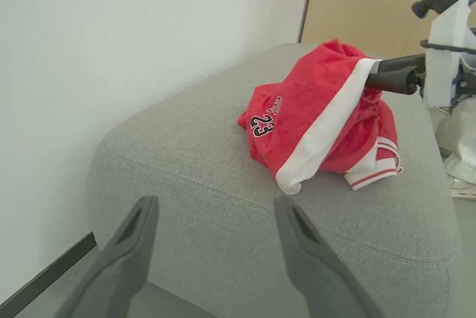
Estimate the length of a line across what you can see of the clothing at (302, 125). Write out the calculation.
Actual size ~ 16.5 cm
Edge pixels: (248, 140), (385, 104)
Apparent size = sqrt((385 - 248)**2 + (140 - 104)**2) = 142 px
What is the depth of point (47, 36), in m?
0.424
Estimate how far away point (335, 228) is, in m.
0.323
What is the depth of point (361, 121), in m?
0.335
